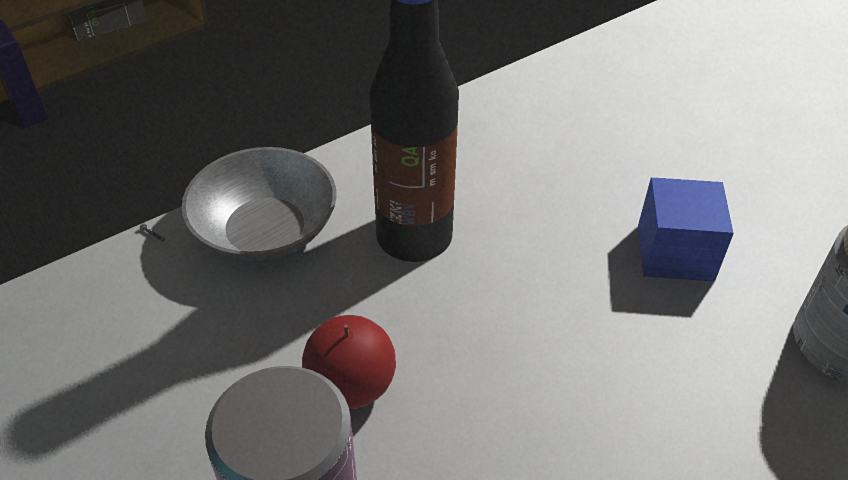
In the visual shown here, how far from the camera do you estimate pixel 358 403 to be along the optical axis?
55.0cm

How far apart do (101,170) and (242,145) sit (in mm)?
284

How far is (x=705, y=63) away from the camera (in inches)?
33.12

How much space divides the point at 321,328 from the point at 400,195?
0.116 meters

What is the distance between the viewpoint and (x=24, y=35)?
2015mm

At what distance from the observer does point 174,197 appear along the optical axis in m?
1.705

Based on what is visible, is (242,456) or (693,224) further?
(693,224)

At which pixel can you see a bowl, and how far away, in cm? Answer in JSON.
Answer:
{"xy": [259, 203], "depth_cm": 70.0}

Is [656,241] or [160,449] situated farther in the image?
[656,241]

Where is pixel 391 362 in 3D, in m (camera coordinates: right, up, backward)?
(-0.021, -0.078, -0.556)

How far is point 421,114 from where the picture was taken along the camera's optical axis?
1.844ft

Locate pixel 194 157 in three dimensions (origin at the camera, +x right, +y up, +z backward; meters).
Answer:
(-0.470, 0.169, -1.785)

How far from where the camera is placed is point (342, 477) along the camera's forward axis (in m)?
0.450

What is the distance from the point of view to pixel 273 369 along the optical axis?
1.525 ft

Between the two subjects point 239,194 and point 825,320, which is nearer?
point 825,320

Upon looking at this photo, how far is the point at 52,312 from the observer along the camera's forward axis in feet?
2.063

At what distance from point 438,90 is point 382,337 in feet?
0.533

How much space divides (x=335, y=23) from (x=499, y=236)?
1554mm
